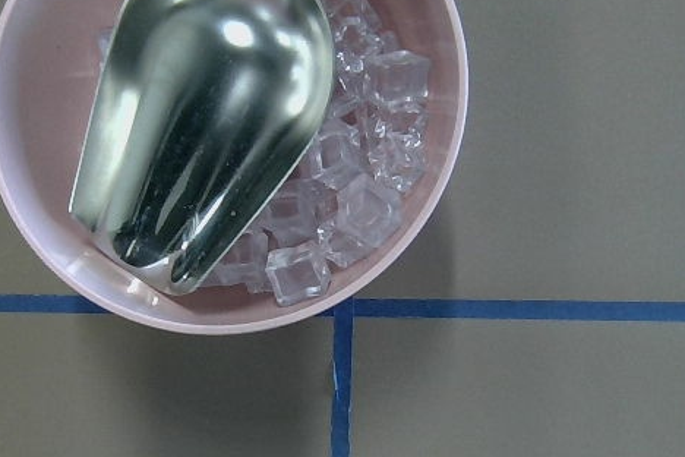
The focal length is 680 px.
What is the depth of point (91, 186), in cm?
29.8
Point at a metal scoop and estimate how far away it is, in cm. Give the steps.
Position in the image: (207, 116)
Edge pixels: (96, 94), (301, 153)
Span in the image = sqrt((301 - 96)**2 + (153 - 94)**2) = 213 px
Actual span ~ 9.4 cm
Distance = focal length * actual span / span in the image = 680 * 9.4 / 213 = 30.0 cm
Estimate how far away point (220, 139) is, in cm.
28.9
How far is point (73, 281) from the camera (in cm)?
27.7
